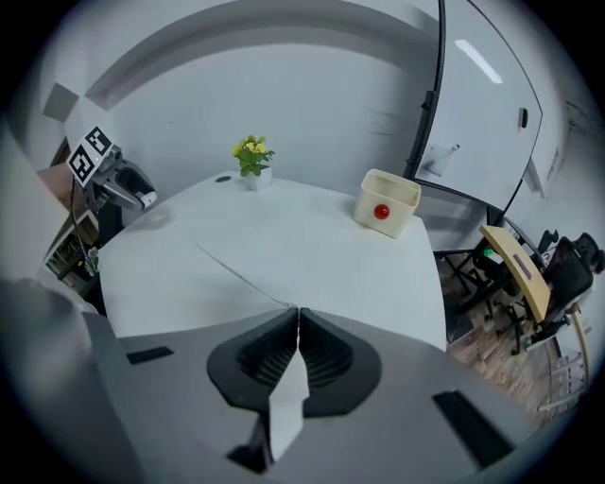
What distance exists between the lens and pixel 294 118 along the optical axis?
1.745ft

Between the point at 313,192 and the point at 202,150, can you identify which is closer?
the point at 313,192

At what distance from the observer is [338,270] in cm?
22.4

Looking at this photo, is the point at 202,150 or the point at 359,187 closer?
the point at 202,150

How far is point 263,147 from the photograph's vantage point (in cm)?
34.3

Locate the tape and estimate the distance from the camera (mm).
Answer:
(236, 275), 209 mm

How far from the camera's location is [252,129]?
1.793ft

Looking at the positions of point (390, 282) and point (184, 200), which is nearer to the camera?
point (390, 282)

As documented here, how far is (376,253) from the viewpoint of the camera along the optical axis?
0.253 metres

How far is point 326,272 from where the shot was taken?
0.724ft

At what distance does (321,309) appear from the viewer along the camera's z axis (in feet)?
0.581

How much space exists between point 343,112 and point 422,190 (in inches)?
26.58

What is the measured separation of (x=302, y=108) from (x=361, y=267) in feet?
2.282

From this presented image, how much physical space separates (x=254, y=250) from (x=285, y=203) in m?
0.174

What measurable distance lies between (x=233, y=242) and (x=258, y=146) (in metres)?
0.272

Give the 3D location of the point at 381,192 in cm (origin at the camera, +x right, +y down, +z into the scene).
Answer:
(17.8, -11.0, 29.3)

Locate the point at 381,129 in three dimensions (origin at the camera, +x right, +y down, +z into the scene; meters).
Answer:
(0.392, -0.555, 0.559)

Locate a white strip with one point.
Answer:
[286, 406]

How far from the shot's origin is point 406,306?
0.575 ft
